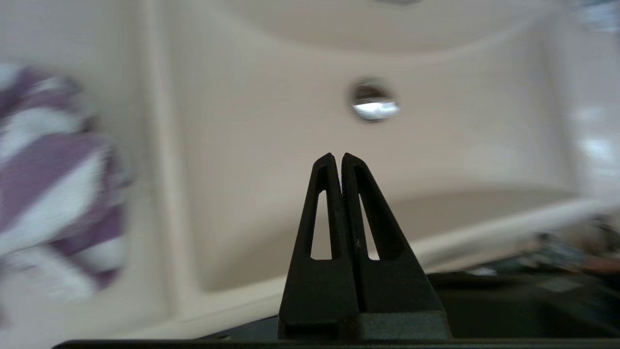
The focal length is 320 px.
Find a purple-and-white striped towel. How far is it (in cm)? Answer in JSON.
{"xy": [63, 176], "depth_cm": 20.1}
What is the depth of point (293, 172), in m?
0.39
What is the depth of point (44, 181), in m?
0.20
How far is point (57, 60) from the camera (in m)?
0.28
